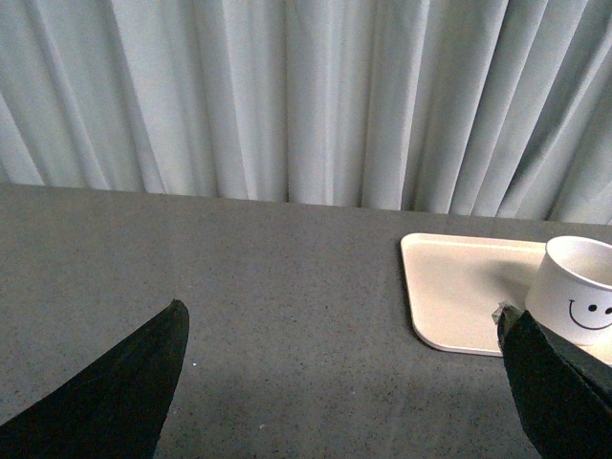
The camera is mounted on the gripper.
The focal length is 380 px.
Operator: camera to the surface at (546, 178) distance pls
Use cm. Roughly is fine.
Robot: About 64 cm
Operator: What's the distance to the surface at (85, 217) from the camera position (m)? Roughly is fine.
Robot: About 0.65 m
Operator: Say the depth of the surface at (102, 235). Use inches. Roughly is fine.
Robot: About 23 in
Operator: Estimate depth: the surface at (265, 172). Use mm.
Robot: About 697 mm
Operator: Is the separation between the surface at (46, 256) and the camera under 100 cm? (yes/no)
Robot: Yes
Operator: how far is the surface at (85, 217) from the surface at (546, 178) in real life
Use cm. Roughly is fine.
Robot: About 79 cm
